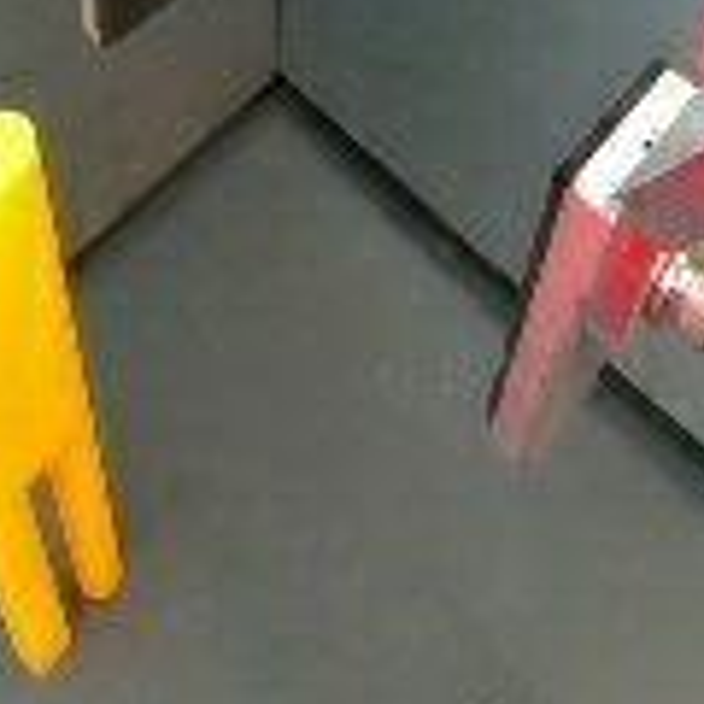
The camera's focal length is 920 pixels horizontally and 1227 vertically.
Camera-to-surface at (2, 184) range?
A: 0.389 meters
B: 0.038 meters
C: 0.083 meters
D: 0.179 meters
D: 0.179 meters
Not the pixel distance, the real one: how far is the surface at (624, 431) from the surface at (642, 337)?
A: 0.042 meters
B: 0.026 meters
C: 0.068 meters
B: 0.026 meters
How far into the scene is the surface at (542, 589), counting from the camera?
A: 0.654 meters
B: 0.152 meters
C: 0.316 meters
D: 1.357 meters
C: 0.316 meters
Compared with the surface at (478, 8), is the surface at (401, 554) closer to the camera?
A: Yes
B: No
A: Yes
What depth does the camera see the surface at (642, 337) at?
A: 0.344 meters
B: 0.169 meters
A: 0.344 meters
